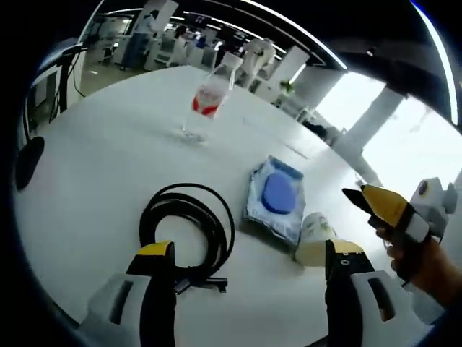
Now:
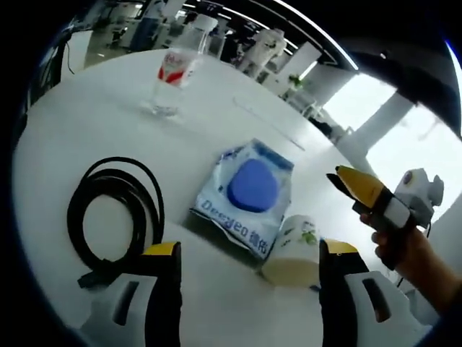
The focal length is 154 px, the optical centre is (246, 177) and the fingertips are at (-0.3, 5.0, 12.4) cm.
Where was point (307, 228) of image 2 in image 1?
[322, 220]
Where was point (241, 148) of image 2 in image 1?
[263, 165]
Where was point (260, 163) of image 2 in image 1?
[279, 175]
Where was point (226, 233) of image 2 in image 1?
[272, 230]
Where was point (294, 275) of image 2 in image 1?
[319, 257]
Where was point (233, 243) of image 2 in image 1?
[276, 237]
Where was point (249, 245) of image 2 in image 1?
[286, 237]
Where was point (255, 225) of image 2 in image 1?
[286, 223]
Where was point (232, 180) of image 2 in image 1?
[263, 192]
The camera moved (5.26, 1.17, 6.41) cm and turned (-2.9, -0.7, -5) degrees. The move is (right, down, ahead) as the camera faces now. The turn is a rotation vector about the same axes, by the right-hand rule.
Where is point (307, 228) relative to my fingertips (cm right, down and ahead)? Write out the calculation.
Same point in image 1: (322, 220)
Lens distortion: too large to triangulate
Depth by eye ~ 17.1 cm
Right of the camera ~ 7.5 cm
Down from the camera ~ 6.1 cm
From the fingertips = (right, down, depth) - fingertips = (7.5, 6.1, 17.1) - (-0.3, 5.0, 12.4) = (7.8, 1.1, 4.7) cm
Between the fingers? no
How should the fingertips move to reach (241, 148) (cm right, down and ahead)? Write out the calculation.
Same point in image 1: (263, 165)
Lens distortion: small
Corrected for the turn = (263, 165) rotated by (2.9, 0.7, 5) degrees = (266, 159)
Shift in x = 266 - 241 = 25 px
Pixels from centre = 266 - 246 = 20 px
Depth = (focal length * move right - pixels from centre * move ahead) / shift = (154 * 5.26 - 20 * 6.41) / 25 = (810.04 - 128.2) / 25 = 681.84 / 25 = 27.3 cm
Right of the camera ~ -0.9 cm
Down from the camera ~ -5.3 cm
From the fingertips = (right, down, depth) - fingertips = (-0.9, -5.3, 27.3) - (-0.3, 5.0, 12.4) = (-0.6, -10.3, 14.9) cm
Between the fingers? no
